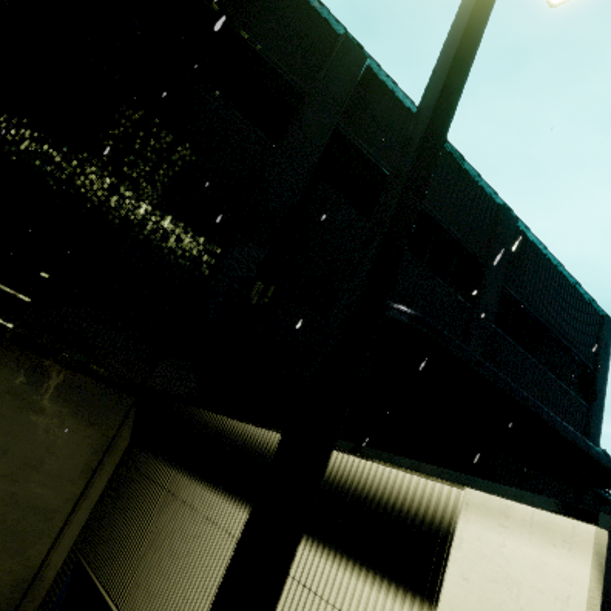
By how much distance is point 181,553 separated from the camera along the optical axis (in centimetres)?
642

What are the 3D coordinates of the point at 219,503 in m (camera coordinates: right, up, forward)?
(-0.94, -2.23, 6.31)

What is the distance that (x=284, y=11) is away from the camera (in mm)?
11475

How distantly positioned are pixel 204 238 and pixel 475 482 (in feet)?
26.1

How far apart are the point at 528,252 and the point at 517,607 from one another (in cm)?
1628

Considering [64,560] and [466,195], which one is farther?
[466,195]

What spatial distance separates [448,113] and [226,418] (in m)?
5.42

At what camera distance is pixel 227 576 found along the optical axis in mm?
2214

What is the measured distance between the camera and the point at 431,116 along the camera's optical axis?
2.82 m

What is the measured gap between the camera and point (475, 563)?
3.35m

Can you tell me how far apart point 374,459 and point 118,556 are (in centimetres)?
484

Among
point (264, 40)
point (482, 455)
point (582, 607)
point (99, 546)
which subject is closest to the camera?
point (582, 607)

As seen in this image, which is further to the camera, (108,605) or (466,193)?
(466,193)

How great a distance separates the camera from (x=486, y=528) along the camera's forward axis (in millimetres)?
3390

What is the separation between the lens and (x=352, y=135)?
12.6 metres

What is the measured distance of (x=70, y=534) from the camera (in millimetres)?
8857

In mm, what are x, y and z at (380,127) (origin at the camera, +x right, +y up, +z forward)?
(2144, 5073, 13223)

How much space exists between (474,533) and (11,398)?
763 centimetres

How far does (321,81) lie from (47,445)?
31.2 ft

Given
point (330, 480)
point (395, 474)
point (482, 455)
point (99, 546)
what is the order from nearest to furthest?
1. point (395, 474)
2. point (330, 480)
3. point (99, 546)
4. point (482, 455)

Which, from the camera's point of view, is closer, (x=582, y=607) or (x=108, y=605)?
(x=582, y=607)

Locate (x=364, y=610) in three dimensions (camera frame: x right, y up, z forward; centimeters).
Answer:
(49, -227, 412)

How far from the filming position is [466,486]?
3.59 m
